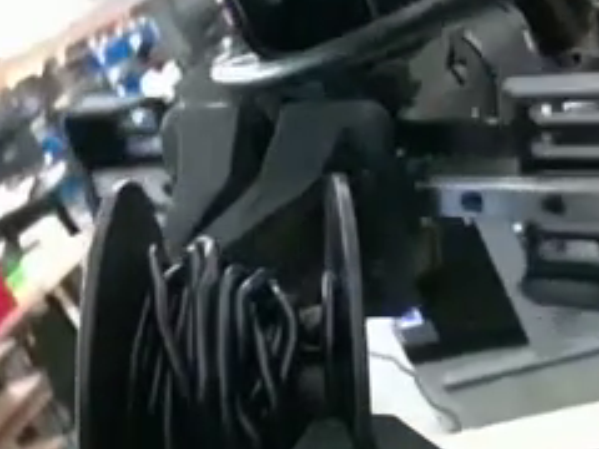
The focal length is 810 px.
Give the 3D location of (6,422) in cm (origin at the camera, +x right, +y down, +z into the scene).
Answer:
(-90.2, 60.8, 241.2)

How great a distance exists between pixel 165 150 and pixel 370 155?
6.2 cm

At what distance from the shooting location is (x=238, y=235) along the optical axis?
19.6cm

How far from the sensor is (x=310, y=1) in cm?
21.4

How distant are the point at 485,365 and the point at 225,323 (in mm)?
2619

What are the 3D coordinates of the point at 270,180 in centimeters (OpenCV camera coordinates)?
(-0.7, -1.1, 20.7)

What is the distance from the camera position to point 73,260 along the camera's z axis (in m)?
2.175

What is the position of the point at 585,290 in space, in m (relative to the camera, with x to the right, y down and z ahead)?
(0.068, 0.016, 0.194)

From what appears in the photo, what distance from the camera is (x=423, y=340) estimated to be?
8.932ft

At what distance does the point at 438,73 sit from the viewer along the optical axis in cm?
22.6

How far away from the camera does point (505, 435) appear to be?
945mm

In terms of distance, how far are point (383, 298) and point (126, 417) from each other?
100 millimetres

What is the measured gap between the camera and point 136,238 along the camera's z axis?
124 millimetres

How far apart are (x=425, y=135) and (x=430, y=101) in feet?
0.044

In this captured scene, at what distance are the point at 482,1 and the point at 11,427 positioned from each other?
249.4cm

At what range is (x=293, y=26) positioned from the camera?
0.718ft

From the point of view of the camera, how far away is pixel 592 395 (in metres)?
2.219

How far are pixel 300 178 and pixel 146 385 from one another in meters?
0.097
